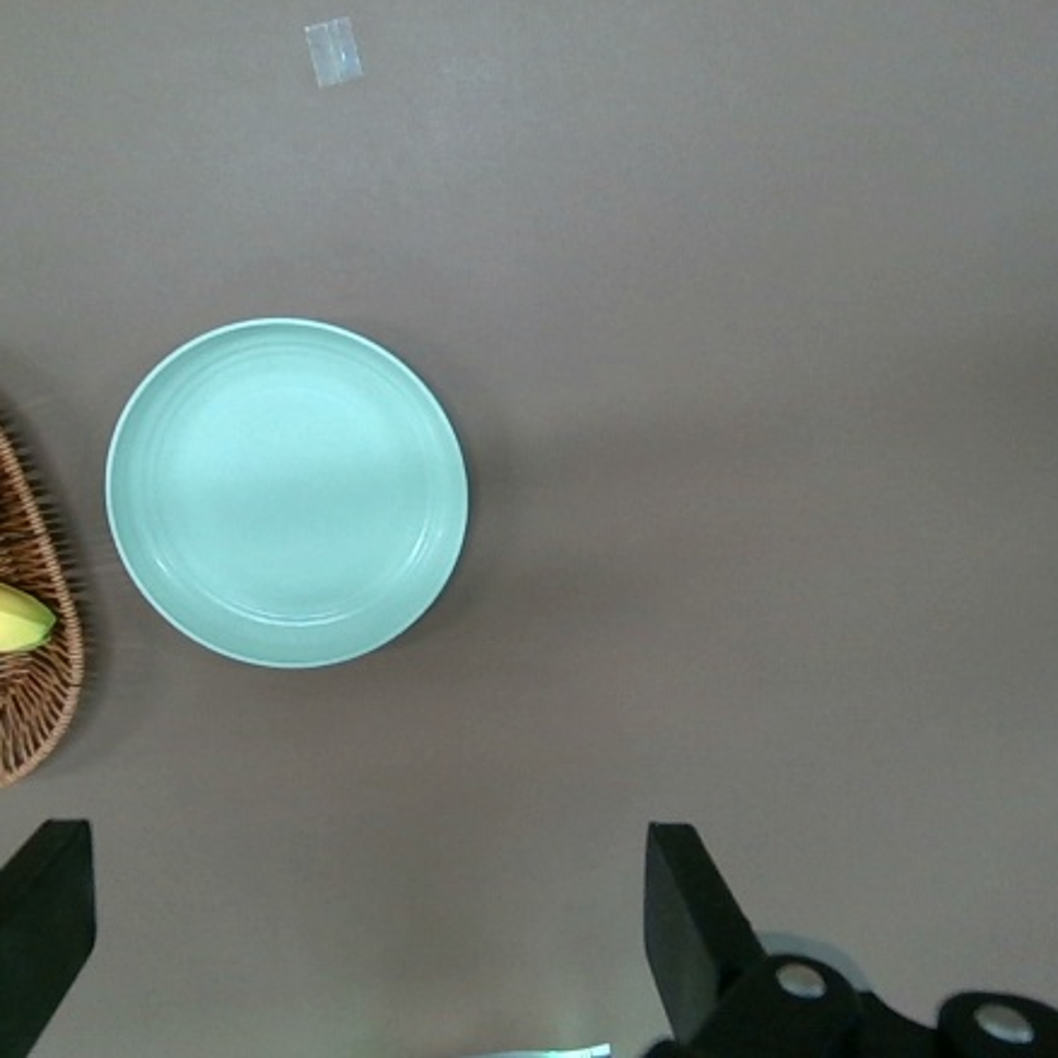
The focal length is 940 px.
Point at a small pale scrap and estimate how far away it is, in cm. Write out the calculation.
Pixel: (331, 39)
Edges: (325, 21), (341, 82)
Size in the image = sqrt((341 - 325)^2 + (82 - 21)^2) = 63 px
True size: about 3.1 cm
Depth = focal length * true size / size in the image = 940 * 3.1 / 63 = 46.3 cm
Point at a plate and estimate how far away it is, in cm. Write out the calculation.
Pixel: (287, 473)
Edges: (107, 492), (466, 492)
Size in the image = 466 - 107 = 359 px
True size: about 19.7 cm
Depth = focal length * true size / size in the image = 940 * 19.7 / 359 = 51.6 cm
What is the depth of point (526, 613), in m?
0.554
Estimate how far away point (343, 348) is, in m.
0.504
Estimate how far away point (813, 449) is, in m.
0.530
